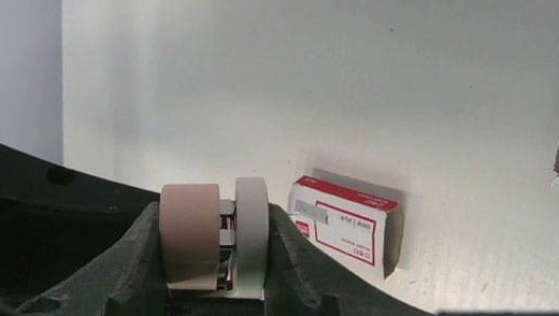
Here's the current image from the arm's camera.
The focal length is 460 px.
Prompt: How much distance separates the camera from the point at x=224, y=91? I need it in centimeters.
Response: 36 cm

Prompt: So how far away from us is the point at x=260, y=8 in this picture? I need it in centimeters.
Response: 32 cm

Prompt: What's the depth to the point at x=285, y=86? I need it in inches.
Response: 12 in

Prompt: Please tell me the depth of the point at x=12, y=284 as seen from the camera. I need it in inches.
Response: 5 in

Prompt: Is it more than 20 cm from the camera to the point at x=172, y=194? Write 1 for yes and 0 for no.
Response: 0

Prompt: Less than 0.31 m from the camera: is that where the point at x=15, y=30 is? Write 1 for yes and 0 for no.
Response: 0

